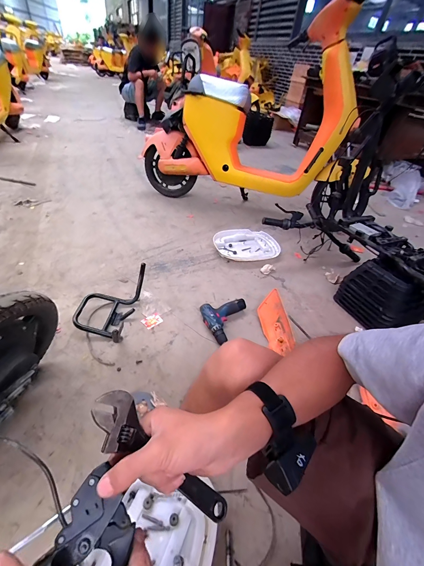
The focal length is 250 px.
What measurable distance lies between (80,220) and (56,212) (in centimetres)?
18.9

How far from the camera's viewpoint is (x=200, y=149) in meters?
1.501

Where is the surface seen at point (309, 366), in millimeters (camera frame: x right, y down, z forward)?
(127, 108, 326)

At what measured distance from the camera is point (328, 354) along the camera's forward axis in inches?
13.22

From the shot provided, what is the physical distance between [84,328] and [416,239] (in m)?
2.156

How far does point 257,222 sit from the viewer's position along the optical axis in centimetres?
168.8

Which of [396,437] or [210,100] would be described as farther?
[210,100]

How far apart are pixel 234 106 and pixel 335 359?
1.507 m

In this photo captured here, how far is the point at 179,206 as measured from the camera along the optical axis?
5.562 feet

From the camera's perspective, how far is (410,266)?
919mm

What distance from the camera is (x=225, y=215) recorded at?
168.2cm

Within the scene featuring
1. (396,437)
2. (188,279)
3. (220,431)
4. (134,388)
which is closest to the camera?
(220,431)

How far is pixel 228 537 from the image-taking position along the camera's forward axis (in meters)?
0.540

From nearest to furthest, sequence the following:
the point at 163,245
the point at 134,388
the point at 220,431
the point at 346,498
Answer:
the point at 220,431, the point at 346,498, the point at 134,388, the point at 163,245

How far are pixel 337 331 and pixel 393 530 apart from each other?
30.15 inches

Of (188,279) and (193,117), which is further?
(193,117)

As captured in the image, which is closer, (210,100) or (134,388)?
(134,388)

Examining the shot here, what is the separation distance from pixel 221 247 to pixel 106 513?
1.204 metres

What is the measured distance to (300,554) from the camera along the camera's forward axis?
1.737 ft

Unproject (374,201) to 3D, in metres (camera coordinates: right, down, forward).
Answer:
(1.386, -0.695, 2.140)

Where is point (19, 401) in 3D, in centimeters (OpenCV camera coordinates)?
(-53.7, 33.1, 70.2)

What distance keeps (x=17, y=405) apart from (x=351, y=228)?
1.311m

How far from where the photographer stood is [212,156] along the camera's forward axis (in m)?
1.502
